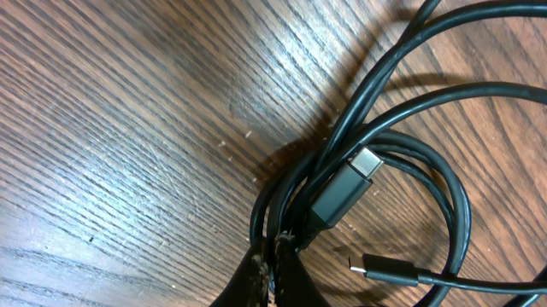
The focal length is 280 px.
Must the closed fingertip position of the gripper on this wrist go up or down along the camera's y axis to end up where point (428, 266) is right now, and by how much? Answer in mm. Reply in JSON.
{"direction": "down", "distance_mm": 28}

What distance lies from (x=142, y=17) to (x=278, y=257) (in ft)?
0.279

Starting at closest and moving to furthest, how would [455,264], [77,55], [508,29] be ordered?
1. [77,55]
2. [508,29]
3. [455,264]

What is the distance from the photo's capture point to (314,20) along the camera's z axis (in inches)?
3.80

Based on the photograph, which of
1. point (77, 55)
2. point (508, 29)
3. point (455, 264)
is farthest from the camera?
point (455, 264)

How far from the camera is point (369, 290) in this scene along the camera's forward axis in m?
0.149

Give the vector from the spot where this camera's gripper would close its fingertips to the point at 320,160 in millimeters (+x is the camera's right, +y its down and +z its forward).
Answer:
(18, -31, 11)

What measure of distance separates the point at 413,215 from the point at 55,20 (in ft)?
0.528

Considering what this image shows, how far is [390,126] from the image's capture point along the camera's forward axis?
0.342ft

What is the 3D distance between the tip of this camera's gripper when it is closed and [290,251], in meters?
0.016

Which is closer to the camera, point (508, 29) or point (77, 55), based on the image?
point (77, 55)

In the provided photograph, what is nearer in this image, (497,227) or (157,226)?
(157,226)

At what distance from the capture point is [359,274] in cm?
14.3

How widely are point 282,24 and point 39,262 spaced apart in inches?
5.25

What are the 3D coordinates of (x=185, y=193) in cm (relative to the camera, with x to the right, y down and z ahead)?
(-3.6, 1.6, 11.1)

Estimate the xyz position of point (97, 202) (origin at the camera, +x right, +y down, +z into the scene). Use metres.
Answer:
(-0.069, 0.019, 0.107)

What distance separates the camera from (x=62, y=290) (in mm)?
118

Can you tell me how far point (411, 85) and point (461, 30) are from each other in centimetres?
2.7

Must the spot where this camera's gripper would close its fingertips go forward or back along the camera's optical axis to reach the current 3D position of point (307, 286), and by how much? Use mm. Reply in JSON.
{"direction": "back", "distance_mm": 33}

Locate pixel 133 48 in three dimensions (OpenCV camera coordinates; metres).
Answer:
(-0.046, -0.035, 0.091)

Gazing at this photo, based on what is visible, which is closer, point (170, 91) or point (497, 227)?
point (170, 91)

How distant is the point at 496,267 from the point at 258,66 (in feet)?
0.580

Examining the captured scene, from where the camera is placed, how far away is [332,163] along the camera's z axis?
0.104 meters

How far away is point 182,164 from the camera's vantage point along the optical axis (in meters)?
0.107

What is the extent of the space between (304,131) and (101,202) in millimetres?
84

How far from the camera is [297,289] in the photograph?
61mm

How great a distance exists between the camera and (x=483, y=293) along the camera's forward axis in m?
0.166
